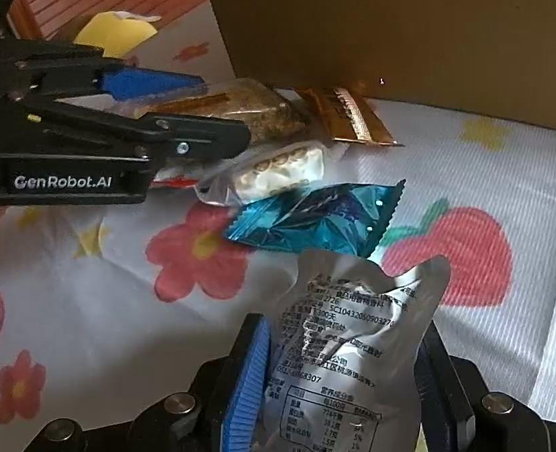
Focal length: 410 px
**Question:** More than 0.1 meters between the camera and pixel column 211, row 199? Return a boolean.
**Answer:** True

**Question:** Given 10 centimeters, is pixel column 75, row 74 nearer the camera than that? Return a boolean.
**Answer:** False

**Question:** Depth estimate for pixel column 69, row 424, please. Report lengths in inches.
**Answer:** 2.8 inches, roughly.

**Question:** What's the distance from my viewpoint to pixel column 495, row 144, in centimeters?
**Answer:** Looks like 16.9 centimeters.

